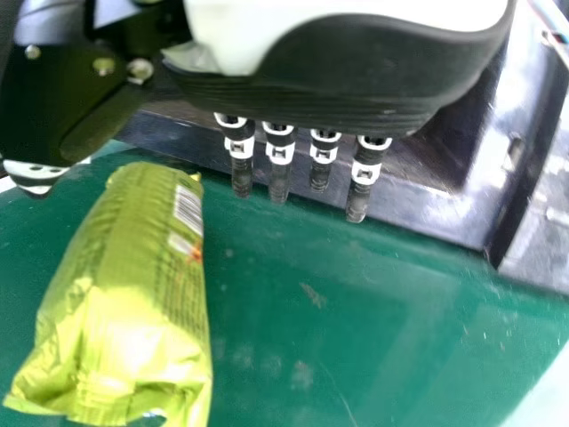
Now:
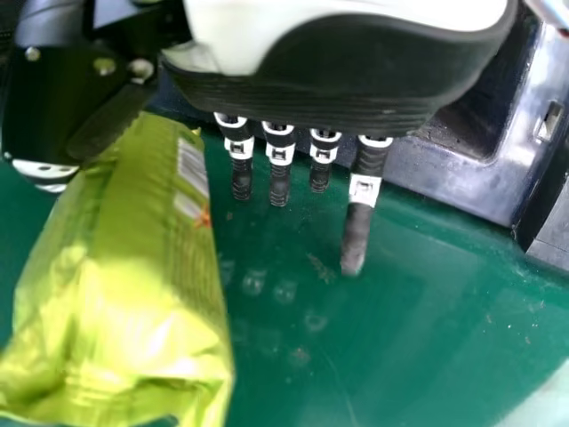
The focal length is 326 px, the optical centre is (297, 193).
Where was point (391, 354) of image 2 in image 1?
[381, 364]
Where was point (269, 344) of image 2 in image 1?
[275, 360]
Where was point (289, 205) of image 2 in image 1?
[281, 241]
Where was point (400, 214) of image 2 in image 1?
[381, 245]
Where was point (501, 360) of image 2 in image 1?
[480, 365]
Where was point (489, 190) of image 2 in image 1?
[461, 218]
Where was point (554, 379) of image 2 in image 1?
[531, 379]
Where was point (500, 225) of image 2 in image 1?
[473, 249]
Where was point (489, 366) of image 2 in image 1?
[469, 371]
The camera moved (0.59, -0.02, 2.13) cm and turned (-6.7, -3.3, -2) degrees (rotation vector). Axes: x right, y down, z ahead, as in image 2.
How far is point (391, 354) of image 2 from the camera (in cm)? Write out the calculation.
Match in image 1: (381, 364)
Lens distortion: too large to triangulate
Depth by eye ≈ 10.8 cm
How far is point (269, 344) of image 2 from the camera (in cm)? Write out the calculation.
Match in image 1: (275, 360)
Lens distortion: too large to triangulate
Depth by eye ≈ 10.4 cm
